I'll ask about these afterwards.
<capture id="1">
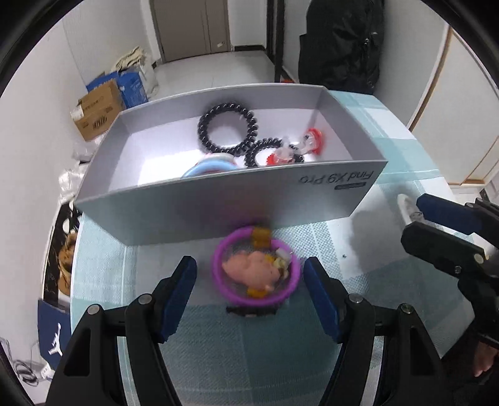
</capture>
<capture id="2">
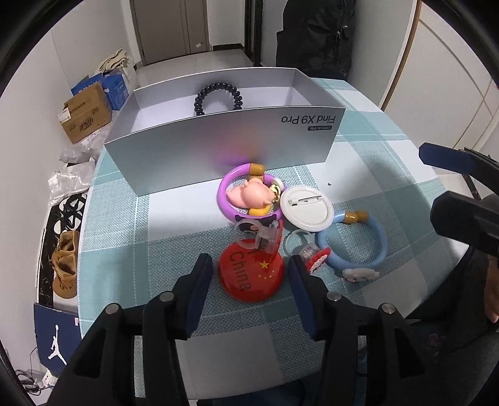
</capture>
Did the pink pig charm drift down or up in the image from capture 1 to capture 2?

up

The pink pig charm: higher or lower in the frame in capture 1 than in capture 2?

lower

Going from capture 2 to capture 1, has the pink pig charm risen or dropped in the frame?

dropped

